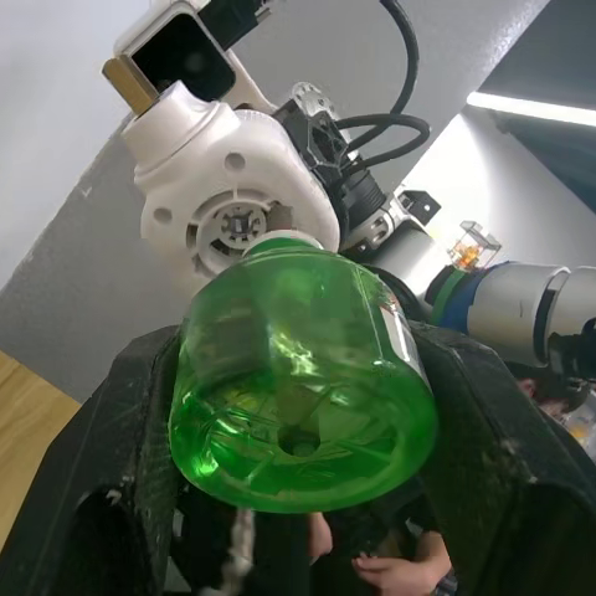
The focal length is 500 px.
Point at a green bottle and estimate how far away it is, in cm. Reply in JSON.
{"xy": [304, 410], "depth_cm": 7.3}
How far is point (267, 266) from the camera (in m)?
0.086
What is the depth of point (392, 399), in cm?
7.0
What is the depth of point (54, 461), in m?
0.062
